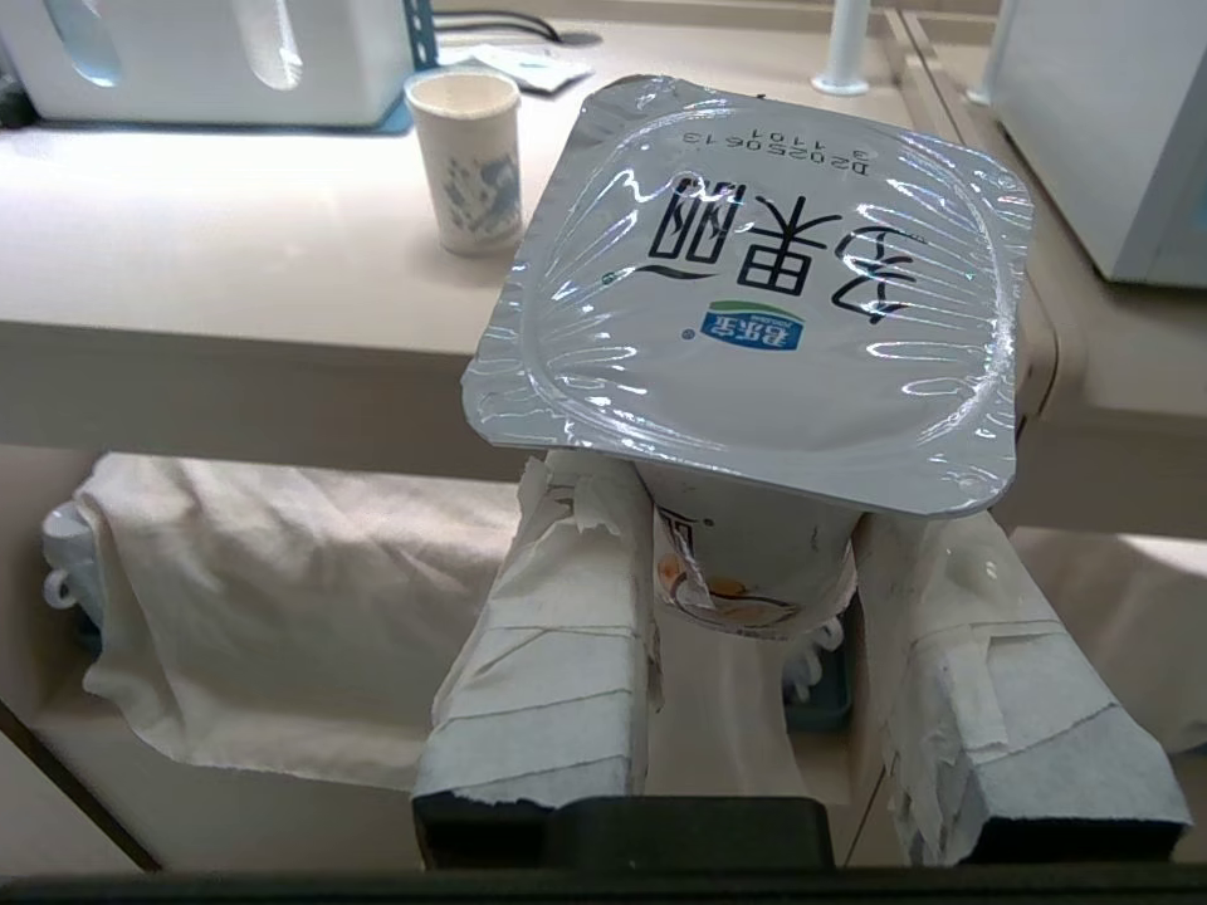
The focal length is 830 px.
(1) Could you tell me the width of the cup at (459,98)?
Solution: Around 5.4cm.
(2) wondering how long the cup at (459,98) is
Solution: Around 11.2cm.
